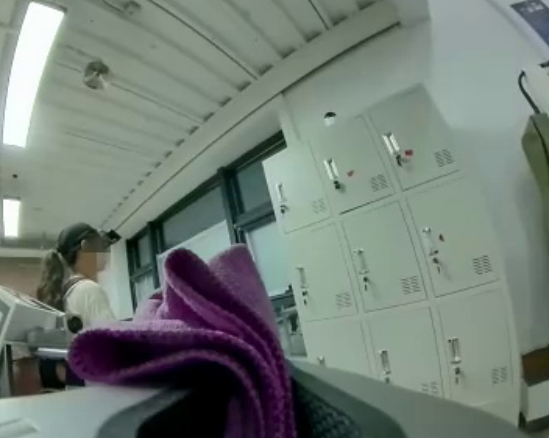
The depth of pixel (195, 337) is 2.9 inches.
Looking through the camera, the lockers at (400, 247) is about 37.0 inches away.
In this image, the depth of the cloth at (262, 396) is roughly 3.0 inches.
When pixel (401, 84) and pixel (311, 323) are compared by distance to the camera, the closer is pixel (311, 323).
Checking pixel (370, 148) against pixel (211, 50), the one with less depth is pixel (370, 148).
